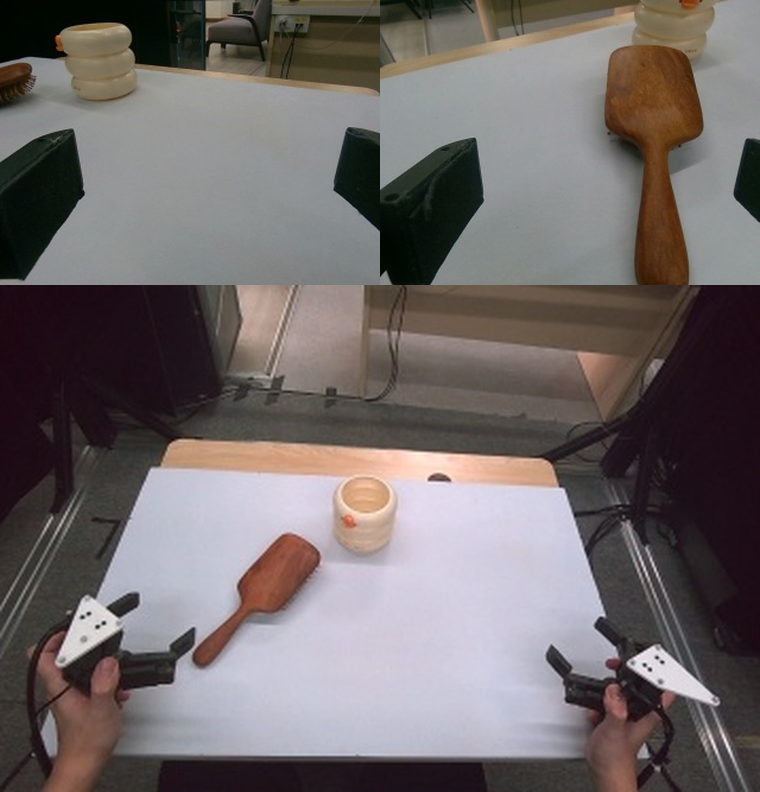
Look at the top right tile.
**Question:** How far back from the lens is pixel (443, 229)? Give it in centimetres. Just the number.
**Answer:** 7.1

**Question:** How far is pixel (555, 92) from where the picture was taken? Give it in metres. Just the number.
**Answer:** 0.311

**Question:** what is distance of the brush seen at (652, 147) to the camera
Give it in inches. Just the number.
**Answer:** 7.6

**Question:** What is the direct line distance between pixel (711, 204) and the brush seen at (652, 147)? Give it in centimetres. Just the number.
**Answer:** 6.2

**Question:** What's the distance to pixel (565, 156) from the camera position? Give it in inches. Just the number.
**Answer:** 9.2

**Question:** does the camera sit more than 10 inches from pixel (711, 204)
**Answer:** no

